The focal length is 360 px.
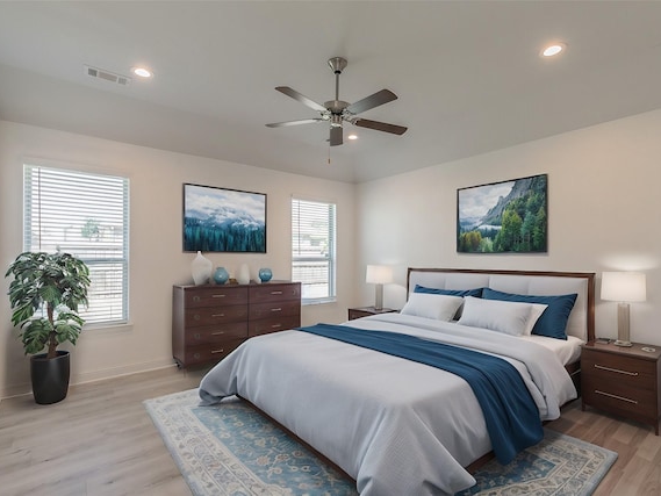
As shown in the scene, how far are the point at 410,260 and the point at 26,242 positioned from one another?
4.53m

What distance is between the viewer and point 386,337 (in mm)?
3209

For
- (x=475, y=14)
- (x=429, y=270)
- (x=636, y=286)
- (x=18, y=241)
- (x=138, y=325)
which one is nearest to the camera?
(x=475, y=14)

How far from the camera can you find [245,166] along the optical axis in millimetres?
5078

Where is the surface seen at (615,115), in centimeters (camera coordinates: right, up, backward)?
(267, 124, -331)

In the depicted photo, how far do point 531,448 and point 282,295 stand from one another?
3.21 metres

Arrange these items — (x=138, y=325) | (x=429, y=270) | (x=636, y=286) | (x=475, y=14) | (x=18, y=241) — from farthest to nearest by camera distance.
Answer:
(x=429, y=270) → (x=138, y=325) → (x=18, y=241) → (x=636, y=286) → (x=475, y=14)

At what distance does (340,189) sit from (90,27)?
4056 mm

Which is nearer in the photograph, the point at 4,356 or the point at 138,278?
the point at 4,356

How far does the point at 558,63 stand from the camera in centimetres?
286

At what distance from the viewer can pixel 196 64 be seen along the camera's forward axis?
3.01 meters

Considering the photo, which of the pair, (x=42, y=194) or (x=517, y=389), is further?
(x=42, y=194)

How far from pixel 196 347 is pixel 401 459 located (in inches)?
120

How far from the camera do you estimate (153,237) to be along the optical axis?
4347 mm

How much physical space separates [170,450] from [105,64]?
306 cm

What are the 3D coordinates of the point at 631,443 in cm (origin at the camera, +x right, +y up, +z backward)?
(220, -143, -258)

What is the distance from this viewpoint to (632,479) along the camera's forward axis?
7.10 feet

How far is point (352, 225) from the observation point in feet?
20.6

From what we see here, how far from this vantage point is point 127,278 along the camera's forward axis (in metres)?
4.19

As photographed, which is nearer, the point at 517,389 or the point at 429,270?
the point at 517,389

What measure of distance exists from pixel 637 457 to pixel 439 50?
3.20m

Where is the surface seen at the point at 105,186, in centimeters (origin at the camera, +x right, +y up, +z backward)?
(-250, 68, -407)

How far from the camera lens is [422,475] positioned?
1.75 meters
